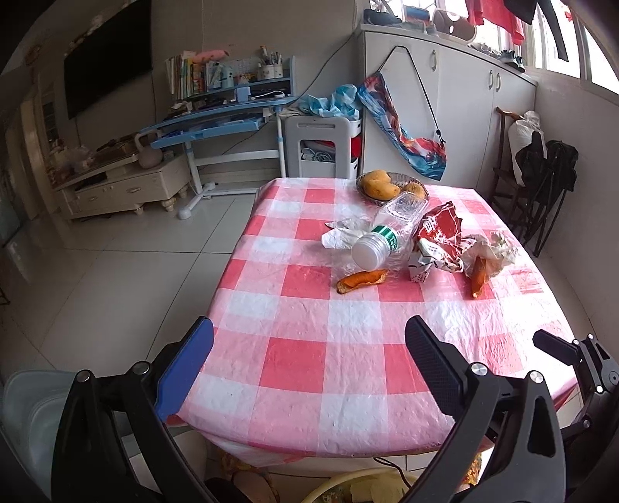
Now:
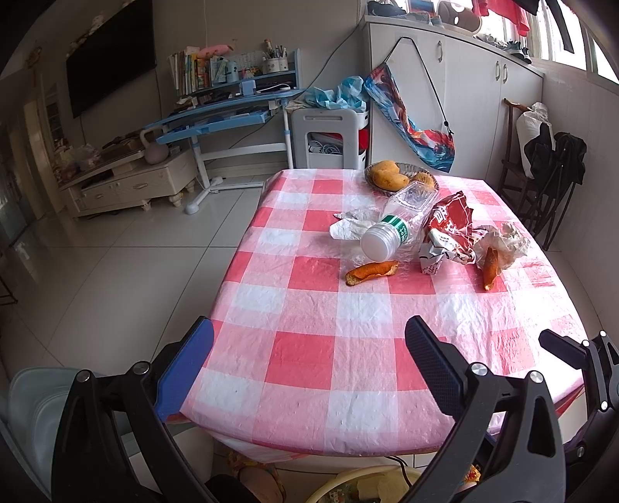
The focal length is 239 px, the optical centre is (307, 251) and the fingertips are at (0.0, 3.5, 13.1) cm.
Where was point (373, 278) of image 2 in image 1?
[363, 286]
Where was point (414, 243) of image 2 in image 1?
[403, 252]
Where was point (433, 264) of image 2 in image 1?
[422, 273]
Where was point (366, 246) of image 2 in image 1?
[357, 255]
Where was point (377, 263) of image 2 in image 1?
[367, 272]
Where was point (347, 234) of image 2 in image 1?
[338, 243]
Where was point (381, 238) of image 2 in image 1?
[371, 248]
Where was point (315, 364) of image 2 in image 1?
[308, 368]
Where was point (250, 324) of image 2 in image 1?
[244, 330]
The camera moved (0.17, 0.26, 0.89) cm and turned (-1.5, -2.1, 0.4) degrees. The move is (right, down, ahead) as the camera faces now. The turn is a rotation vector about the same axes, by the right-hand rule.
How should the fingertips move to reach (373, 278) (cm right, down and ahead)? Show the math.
Same point in image 1: (363, 286)
Lens distortion: small
With the camera's turn undone = (363, 286) rotated by (1.5, 2.1, -0.4) degrees = (372, 280)
Shift in y = 280 - 278 = 2 px, too small to triangulate
Depth by eye ~ 26.5 cm
Right of the camera ~ 7.5 cm
Down from the camera ~ 3.2 cm
Offset = (right, down, depth) - fingertips = (7.5, 3.2, 26.5) - (0.0, 3.5, 13.1) = (7.5, -0.3, 13.4) cm
Would closing now pinch that exact spot? no
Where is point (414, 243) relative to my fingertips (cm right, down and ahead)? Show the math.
Same point in image 1: (403, 252)
Lens distortion: small
With the camera's turn undone = (403, 252) rotated by (1.5, 2.1, -0.4) degrees = (413, 245)
Shift in y = 245 - 243 = 2 px, too small to triangulate
Depth by eye ~ 27.6 cm
Right of the camera ~ 13.2 cm
Down from the camera ~ -1.0 cm
Offset = (right, down, depth) - fingertips = (13.2, -1.0, 27.6) - (0.0, 3.5, 13.1) = (13.2, -4.5, 14.5) cm
Would closing now pinch that exact spot? no
